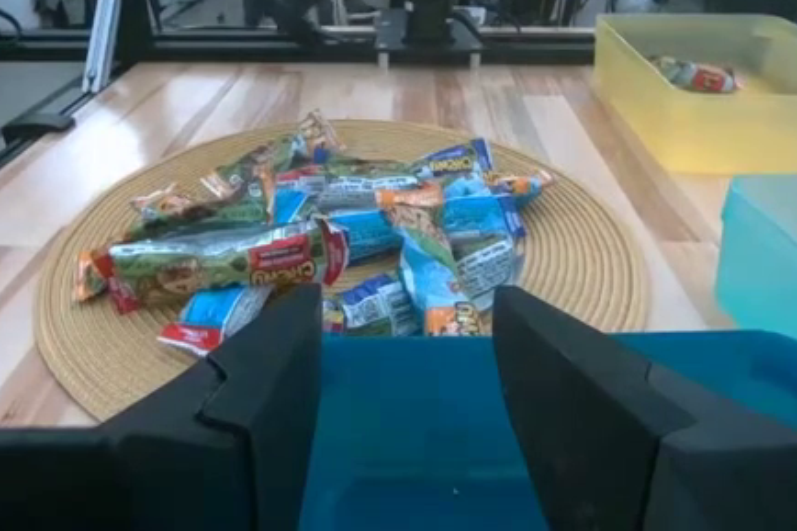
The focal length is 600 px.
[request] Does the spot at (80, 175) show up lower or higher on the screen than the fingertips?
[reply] Higher
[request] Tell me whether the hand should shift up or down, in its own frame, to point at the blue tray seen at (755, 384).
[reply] Down
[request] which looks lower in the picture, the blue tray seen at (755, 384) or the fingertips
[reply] The blue tray seen at (755, 384)
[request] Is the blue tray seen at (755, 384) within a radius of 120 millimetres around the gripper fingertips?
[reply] No
